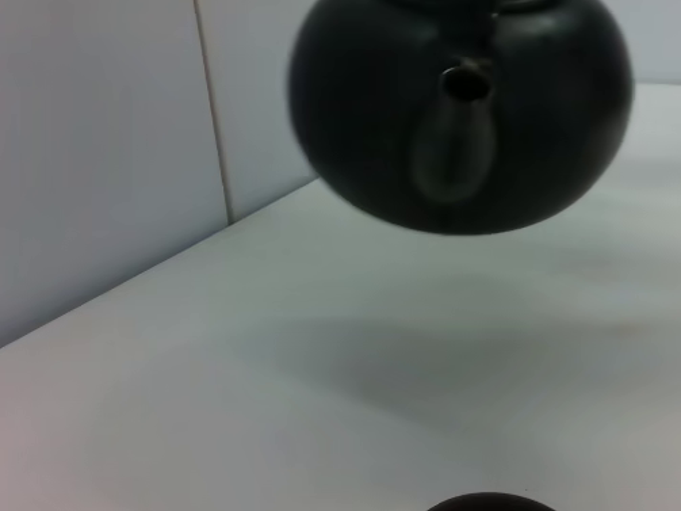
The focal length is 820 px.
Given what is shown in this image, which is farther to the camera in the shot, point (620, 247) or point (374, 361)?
point (620, 247)

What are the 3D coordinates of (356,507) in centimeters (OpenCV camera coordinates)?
(0.6, 8.8, 28.8)

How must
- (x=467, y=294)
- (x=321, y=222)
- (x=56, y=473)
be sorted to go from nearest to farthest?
(x=56, y=473), (x=467, y=294), (x=321, y=222)

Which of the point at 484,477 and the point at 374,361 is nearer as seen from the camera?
the point at 484,477

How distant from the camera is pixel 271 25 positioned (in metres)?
0.539

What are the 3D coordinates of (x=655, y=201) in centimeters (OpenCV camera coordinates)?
(19.3, -3.3, 50.9)

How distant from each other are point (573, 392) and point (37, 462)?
217mm

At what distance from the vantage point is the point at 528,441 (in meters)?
0.312

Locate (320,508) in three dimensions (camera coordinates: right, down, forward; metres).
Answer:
(-0.007, 0.089, 0.289)

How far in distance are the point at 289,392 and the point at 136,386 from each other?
72 millimetres

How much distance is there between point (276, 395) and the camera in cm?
35.6

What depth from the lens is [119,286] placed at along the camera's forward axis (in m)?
0.473

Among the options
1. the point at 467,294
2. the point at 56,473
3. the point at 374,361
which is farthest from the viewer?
the point at 467,294

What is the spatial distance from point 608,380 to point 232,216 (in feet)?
0.939

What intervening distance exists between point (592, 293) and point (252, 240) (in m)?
0.210

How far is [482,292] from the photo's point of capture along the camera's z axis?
0.423m

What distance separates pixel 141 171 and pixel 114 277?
6.3 cm

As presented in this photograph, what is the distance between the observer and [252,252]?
497 mm

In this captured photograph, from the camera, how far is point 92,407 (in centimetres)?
36.2

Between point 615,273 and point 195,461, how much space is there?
236mm

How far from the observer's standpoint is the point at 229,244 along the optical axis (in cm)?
51.3

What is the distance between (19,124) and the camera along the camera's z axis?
412 mm

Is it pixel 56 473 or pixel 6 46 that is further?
pixel 6 46
